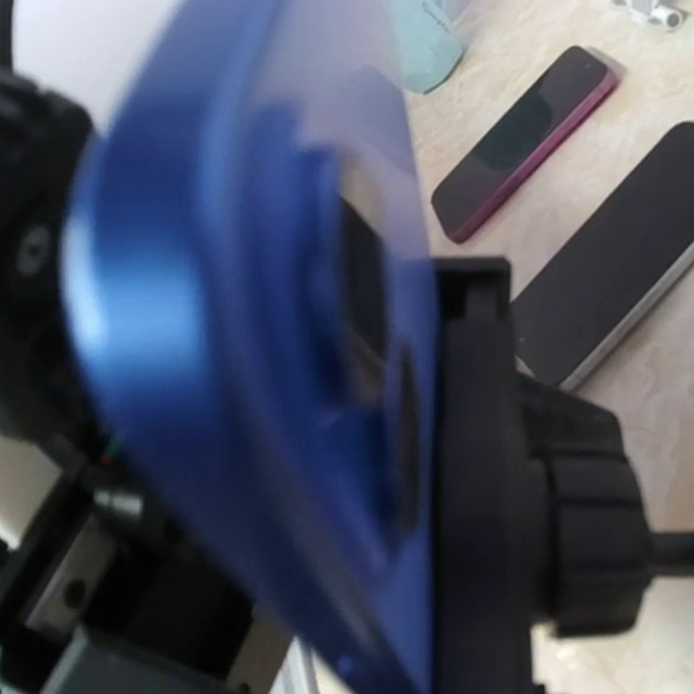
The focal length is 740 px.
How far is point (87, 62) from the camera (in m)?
0.64
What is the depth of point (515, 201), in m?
0.45
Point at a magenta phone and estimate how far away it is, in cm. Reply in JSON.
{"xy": [574, 86], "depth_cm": 43.8}
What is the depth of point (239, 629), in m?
0.15
